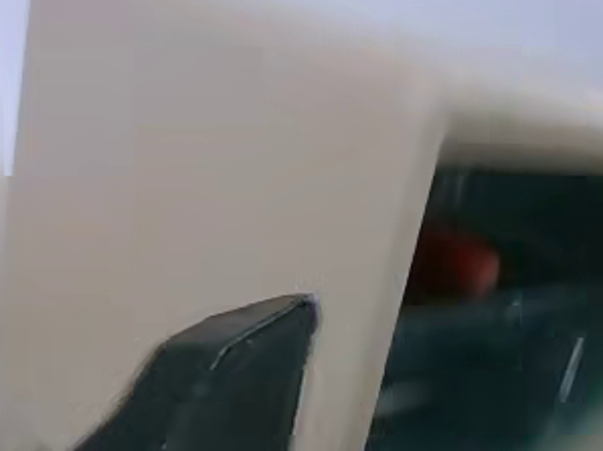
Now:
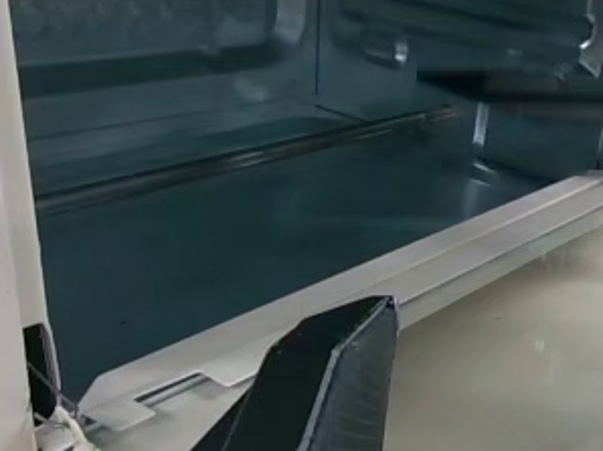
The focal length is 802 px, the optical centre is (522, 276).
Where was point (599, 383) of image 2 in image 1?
out of view
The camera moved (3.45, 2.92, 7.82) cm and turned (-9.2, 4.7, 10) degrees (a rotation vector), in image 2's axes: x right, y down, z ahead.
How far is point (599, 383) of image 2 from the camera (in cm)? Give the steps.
Match in image 1: out of view, so can't triangulate
Estimated depth ≈ 27.5 cm
